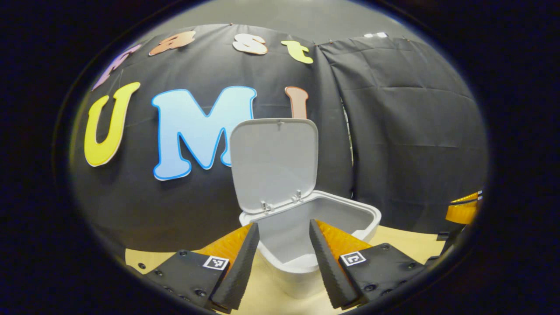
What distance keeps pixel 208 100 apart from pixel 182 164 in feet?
0.757

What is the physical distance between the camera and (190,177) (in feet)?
1.140

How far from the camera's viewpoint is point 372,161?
1.766 feet

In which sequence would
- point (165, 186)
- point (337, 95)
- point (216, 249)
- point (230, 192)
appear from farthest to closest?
point (337, 95)
point (230, 192)
point (165, 186)
point (216, 249)

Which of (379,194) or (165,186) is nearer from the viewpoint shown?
(165,186)

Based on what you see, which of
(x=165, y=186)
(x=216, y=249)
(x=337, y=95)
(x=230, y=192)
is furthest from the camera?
(x=337, y=95)

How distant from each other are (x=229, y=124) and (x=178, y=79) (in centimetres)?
25.8

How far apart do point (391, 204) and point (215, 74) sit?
1.115 m

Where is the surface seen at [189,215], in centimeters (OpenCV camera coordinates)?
(-28.7, 19.6, 34.0)

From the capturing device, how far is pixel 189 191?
344mm

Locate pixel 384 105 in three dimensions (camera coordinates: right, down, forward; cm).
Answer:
(52.6, -31.4, 51.2)

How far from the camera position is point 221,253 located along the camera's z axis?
0.063 meters

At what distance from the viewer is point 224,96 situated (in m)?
0.379

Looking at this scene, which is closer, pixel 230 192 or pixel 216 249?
pixel 216 249

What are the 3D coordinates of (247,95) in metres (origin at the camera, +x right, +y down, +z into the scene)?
(-0.114, -0.252, 0.422)

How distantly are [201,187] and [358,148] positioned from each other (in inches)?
24.92

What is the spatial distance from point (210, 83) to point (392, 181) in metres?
0.982

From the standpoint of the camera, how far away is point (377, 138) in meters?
0.513

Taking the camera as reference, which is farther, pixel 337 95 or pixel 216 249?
pixel 337 95

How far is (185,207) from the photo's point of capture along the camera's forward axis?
33.5cm

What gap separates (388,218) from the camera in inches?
22.64

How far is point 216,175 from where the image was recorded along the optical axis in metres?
0.391

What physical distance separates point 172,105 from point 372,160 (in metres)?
0.803
